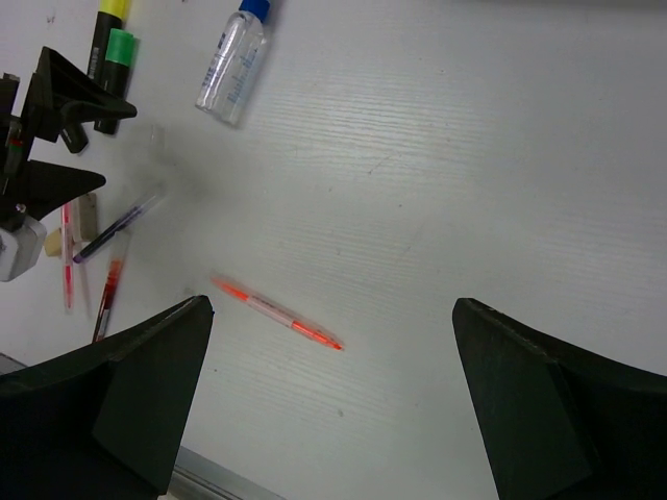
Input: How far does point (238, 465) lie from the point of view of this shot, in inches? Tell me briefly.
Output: Approximately 14.6 inches.
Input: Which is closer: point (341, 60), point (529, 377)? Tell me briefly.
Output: Should be point (529, 377).
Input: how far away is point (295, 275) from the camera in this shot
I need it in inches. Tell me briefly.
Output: Roughly 13.8 inches.
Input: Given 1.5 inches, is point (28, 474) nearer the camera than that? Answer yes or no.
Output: no
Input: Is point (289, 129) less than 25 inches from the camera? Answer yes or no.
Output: yes
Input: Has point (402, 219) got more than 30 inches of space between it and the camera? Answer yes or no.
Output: no
